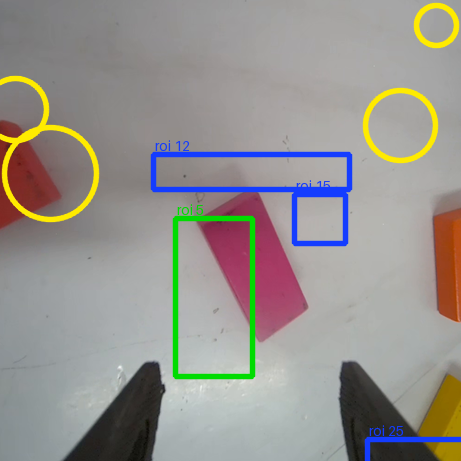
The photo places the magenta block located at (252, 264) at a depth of 14 centimetres.
